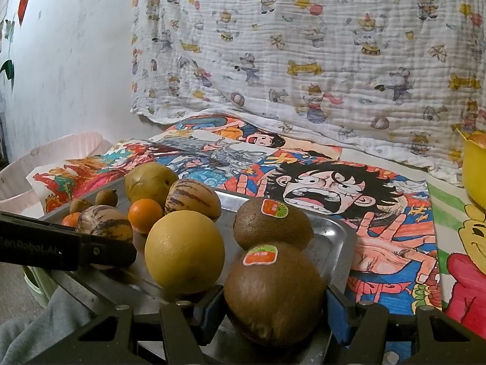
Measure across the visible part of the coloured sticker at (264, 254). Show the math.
Physical span ≈ 1.5 cm
Edges: (245, 256), (277, 254)
Span in the image = √((277 - 245)² + (256 - 254)²) = 32 px
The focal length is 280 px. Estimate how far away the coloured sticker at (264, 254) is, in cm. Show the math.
Distance = focal length × physical span / span in the image = 280 × 1.5 / 32 = 13.1 cm
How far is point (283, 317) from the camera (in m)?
0.114
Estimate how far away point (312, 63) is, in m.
0.471
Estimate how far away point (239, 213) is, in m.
0.224
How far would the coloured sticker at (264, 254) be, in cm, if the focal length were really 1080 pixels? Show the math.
Distance = focal length × physical span / span in the image = 1080 × 1.5 / 32 = 50.6 cm
